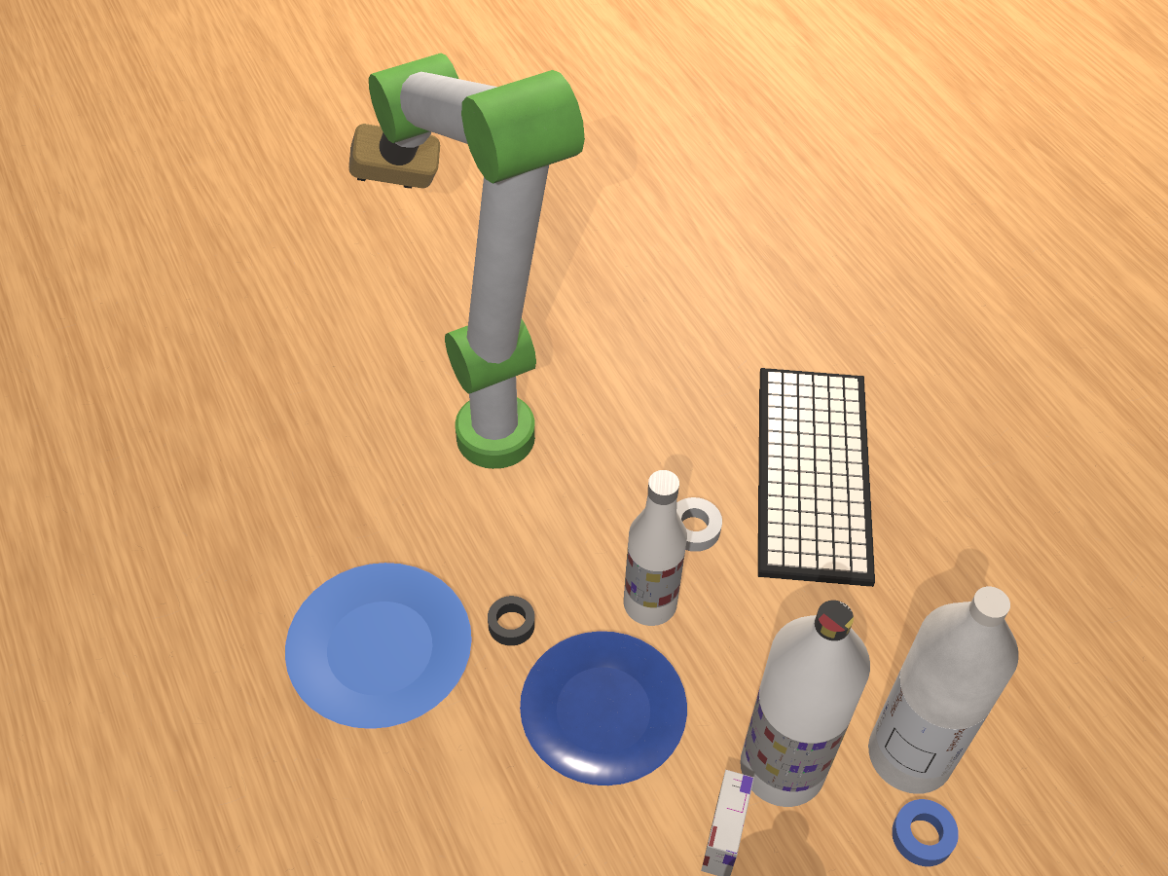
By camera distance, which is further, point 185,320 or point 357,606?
point 185,320

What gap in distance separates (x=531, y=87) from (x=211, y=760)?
0.749 m

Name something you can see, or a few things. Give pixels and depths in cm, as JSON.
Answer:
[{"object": "keyboard", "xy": [814, 479], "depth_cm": 151.9}]

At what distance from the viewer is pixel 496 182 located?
3.629 feet

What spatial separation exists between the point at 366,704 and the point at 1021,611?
28.49 inches

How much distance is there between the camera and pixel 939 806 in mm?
1275

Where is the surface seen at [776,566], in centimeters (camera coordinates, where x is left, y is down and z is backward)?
(-21.6, 14.5, -144.5)

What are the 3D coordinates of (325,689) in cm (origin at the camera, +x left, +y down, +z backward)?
(27.1, 26.4, -135.0)

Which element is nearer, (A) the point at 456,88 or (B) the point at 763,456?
(A) the point at 456,88

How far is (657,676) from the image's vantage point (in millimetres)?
1364

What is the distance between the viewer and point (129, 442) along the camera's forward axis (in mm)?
1552

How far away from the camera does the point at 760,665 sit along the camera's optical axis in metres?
1.387

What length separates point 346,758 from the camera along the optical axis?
4.315ft

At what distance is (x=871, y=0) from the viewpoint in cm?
212.1

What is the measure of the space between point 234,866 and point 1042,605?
901mm

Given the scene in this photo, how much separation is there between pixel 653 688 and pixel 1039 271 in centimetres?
83.3

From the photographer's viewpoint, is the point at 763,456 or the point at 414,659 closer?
the point at 414,659

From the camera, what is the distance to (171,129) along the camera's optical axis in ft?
6.227
